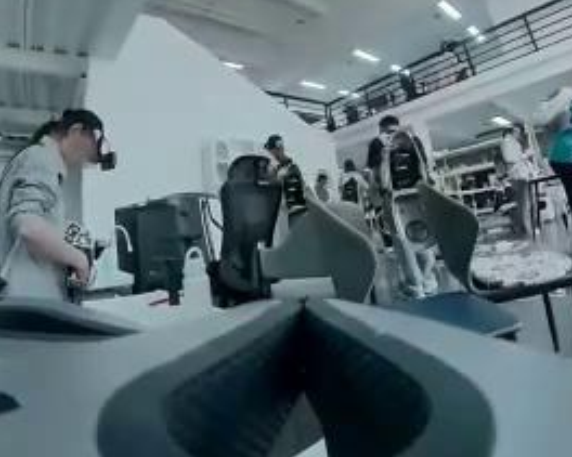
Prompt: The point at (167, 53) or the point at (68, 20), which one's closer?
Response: The point at (68, 20), by the look of it.

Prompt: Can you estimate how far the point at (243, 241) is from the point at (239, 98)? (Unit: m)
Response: 3.22 m

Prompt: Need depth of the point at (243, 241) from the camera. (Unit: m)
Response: Around 1.86 m.

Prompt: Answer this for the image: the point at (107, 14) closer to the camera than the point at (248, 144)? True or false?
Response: true

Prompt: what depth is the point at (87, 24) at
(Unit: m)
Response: 2.24 m from the camera.

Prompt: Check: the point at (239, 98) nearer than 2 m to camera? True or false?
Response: false

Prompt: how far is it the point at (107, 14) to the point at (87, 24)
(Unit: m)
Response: Roughly 0.50 m in a straight line.

